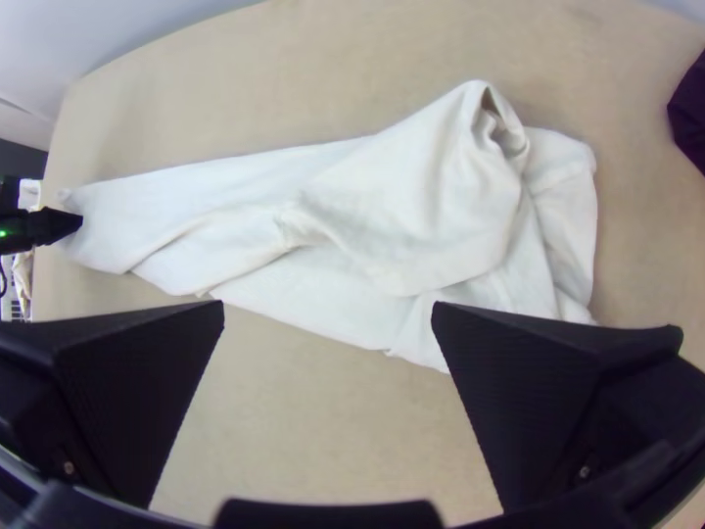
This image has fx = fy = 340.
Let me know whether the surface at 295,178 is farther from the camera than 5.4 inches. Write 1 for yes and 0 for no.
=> 1
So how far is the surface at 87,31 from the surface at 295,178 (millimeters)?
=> 475 millimeters
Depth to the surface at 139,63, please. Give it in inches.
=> 13.9 inches
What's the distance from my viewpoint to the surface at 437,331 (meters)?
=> 0.107 meters
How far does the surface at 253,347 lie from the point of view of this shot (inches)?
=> 11.0 inches
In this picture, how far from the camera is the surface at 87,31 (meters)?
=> 0.308 meters
